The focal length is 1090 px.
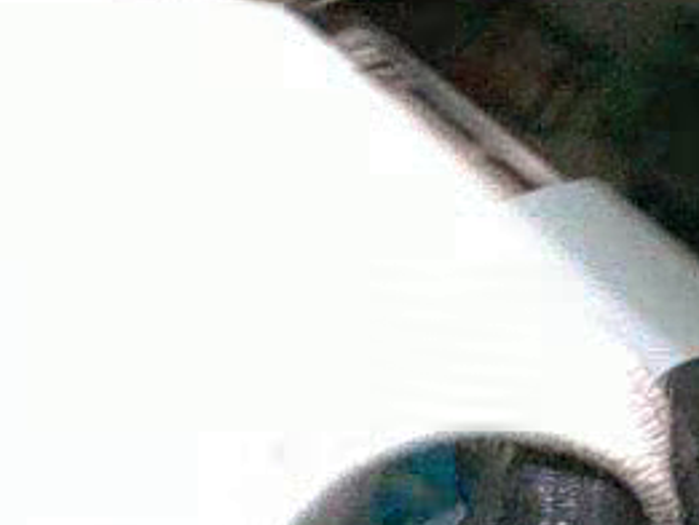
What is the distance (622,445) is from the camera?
0.234 feet

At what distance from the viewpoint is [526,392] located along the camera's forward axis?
7.7 centimetres

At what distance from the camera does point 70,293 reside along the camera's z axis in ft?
1.382

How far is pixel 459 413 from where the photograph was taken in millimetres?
76

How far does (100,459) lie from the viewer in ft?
1.149

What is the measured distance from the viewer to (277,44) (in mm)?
822
